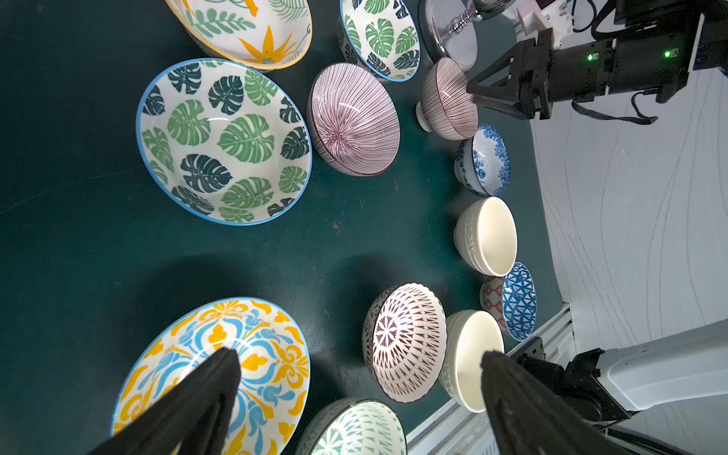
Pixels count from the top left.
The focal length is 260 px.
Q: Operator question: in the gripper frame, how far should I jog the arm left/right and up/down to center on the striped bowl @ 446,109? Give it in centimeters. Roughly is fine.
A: 12 centimeters to the right; 6 centimeters up
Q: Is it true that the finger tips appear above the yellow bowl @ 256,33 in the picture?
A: no
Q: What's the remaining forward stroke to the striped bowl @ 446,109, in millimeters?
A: 318 millimeters
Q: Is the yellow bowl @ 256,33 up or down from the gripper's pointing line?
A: up
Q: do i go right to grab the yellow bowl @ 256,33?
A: no
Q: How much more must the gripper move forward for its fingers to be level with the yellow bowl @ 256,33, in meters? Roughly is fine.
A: 0.25 meters
